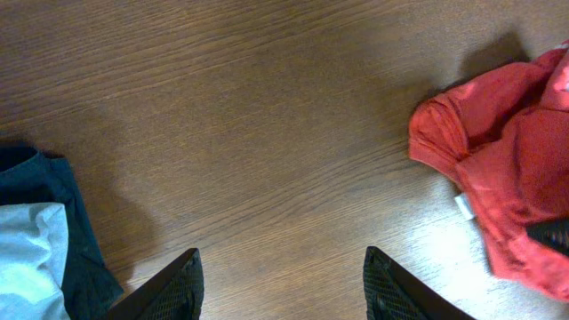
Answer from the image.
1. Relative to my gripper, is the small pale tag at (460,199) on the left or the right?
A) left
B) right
B
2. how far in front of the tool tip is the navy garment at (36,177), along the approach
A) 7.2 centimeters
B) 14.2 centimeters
B
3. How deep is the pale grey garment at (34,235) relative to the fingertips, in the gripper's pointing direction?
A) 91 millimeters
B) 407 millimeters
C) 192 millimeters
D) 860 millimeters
A
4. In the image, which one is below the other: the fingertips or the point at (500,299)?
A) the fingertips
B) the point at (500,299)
B
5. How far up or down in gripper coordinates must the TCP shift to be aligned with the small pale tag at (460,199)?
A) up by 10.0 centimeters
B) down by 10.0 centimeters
B
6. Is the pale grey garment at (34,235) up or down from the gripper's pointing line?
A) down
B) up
A
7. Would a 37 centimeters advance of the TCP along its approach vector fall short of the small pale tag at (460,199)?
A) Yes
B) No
B
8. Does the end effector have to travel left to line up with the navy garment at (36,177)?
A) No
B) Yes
B
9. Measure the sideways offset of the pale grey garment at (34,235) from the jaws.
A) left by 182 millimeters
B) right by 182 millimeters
A
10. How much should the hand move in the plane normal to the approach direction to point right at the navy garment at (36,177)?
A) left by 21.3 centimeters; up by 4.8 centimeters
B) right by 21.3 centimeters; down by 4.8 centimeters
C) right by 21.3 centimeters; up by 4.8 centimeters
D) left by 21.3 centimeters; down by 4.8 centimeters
D
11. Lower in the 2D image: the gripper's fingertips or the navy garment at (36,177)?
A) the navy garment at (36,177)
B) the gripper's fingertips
B
